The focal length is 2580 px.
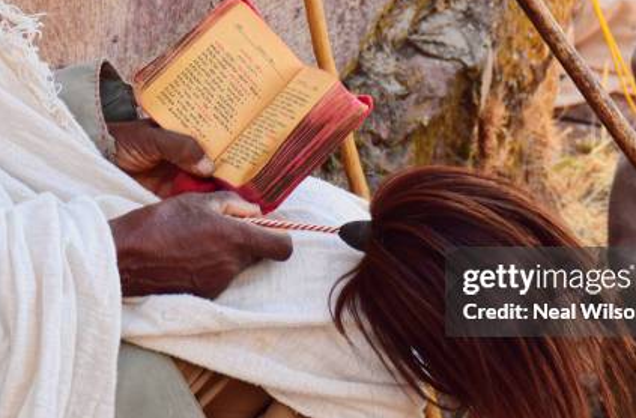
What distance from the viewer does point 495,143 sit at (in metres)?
7.22

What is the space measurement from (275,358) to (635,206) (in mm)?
2158

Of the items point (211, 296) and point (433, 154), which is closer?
point (211, 296)

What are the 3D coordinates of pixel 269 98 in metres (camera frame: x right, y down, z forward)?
(-0.07, -0.16, 3.83)

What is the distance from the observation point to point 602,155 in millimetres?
8476

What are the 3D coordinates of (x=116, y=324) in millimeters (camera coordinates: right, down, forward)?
(-240, 137, 3080)

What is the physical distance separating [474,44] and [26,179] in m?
3.45

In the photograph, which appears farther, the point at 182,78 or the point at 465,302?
the point at 182,78

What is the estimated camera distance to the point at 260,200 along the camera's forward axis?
11.9 ft

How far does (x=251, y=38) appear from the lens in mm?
3879

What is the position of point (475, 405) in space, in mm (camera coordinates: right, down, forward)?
(194, 242, 3179)

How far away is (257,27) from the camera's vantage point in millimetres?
3889

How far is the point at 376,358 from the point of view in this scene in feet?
10.6

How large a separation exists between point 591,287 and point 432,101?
3.35 meters

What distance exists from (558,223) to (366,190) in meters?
1.61

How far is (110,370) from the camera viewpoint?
10.0ft

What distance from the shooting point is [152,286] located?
326 centimetres

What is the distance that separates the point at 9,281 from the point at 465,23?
4033mm

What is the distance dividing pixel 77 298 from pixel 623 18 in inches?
238

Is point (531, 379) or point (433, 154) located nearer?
point (531, 379)

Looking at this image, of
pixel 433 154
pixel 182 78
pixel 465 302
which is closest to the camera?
pixel 465 302

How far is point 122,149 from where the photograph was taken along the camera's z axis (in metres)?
3.83

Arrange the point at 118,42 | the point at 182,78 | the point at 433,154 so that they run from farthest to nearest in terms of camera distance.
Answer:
the point at 433,154, the point at 118,42, the point at 182,78
